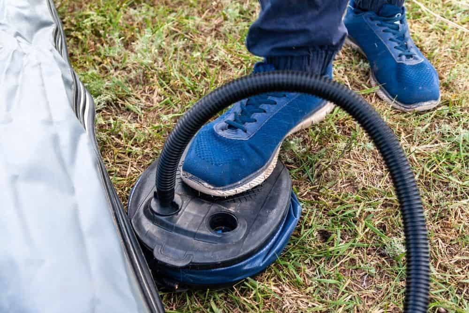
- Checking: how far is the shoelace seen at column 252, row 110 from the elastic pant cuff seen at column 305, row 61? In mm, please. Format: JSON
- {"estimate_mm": 109}
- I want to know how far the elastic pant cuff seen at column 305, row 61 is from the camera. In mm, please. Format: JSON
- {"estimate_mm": 838}
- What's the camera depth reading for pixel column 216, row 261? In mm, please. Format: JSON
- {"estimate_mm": 794}
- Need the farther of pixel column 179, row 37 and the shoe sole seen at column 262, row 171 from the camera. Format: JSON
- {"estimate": "pixel column 179, row 37"}
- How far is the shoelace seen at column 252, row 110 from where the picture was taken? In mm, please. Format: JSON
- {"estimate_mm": 902}
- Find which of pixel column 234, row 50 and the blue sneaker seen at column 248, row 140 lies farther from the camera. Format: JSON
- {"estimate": "pixel column 234, row 50"}
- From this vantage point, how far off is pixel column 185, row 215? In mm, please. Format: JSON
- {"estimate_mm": 835}
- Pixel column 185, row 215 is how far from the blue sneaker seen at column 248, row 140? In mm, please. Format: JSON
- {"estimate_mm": 137}
